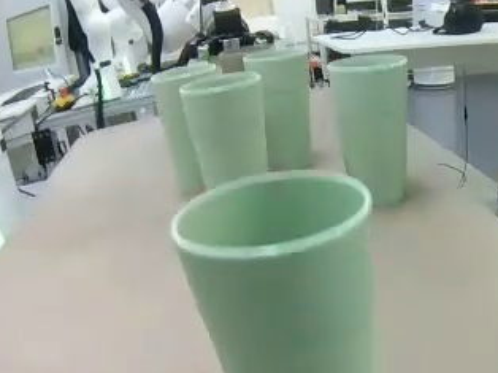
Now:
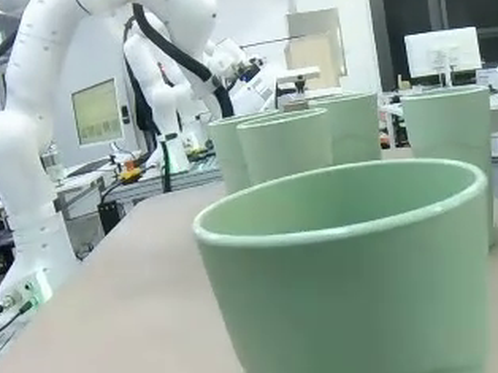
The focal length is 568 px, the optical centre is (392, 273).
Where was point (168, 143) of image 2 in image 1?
[102, 71]
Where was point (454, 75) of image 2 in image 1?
[390, 1]
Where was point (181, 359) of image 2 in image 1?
[135, 300]
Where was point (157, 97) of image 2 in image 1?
[93, 25]
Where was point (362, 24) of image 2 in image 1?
out of view
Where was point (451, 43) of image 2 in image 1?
out of view
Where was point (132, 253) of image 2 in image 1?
[78, 194]
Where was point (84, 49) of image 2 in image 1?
out of view
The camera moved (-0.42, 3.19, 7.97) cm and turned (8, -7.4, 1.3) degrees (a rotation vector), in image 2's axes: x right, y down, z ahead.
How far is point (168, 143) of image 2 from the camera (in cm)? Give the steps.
In image 1: (102, 71)
Lens distortion: too large to triangulate
Depth ≈ 249.3 cm
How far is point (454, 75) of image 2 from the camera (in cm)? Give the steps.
In image 1: (390, 1)
Lens distortion: too large to triangulate
Depth ≈ 581.1 cm
